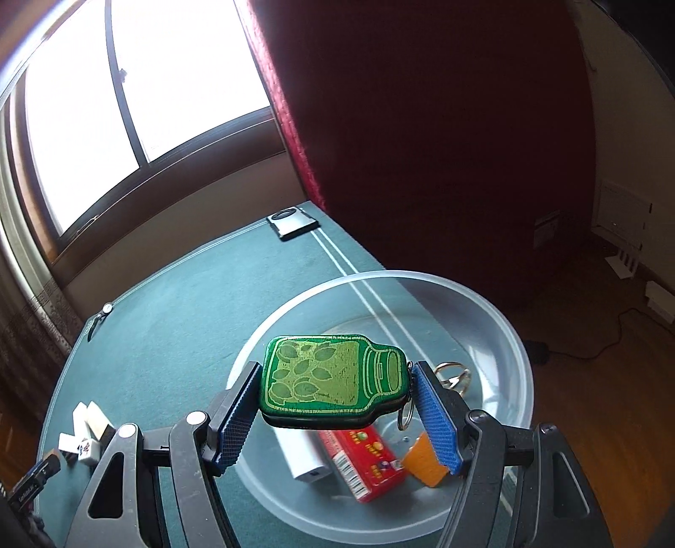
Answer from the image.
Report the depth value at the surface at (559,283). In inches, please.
38.7 in
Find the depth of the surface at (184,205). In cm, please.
63.4 cm
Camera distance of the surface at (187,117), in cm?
59.9 cm
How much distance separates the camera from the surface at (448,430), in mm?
68 mm
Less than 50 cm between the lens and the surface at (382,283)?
Yes
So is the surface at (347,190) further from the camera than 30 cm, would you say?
Yes
